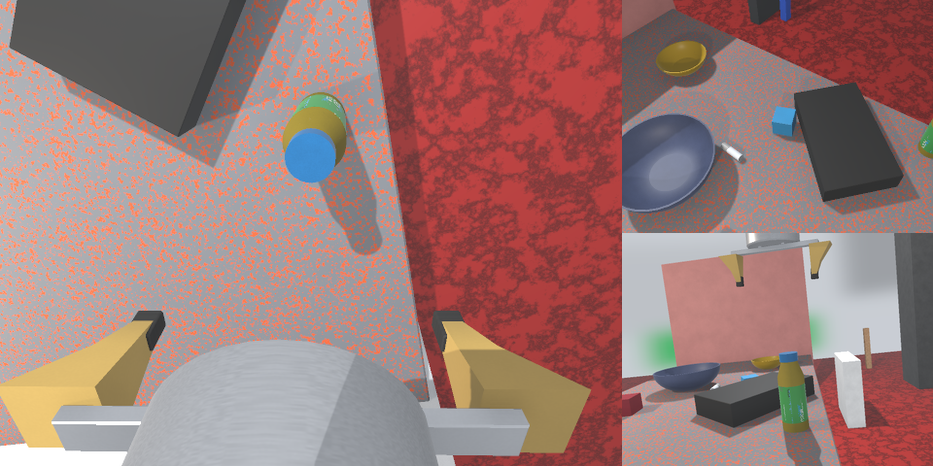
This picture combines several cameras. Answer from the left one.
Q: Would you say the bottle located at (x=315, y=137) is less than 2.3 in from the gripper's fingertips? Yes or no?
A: No
